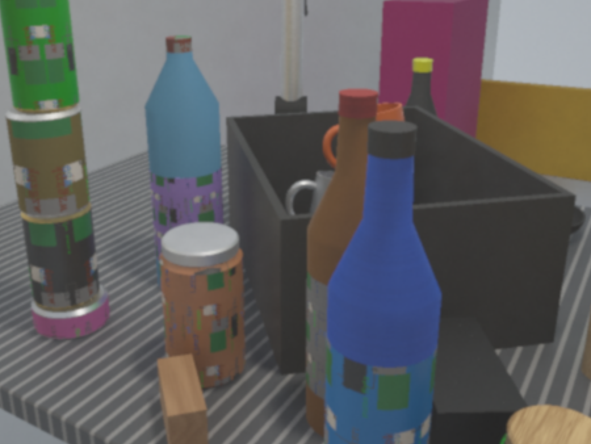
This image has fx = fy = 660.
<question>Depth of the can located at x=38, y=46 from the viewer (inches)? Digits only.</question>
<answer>23.9</answer>
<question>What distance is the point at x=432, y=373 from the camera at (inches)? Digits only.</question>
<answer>18.3</answer>
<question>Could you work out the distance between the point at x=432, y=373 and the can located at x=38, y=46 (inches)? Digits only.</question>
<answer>17.9</answer>
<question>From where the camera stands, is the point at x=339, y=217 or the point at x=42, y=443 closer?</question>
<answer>point at x=339, y=217</answer>
